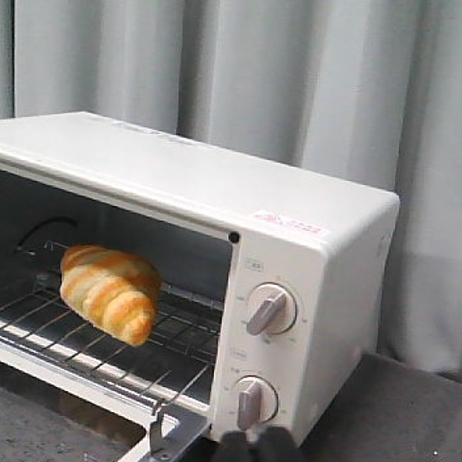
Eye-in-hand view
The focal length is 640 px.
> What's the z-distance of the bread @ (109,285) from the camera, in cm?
53.0 cm
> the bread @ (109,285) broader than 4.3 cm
yes
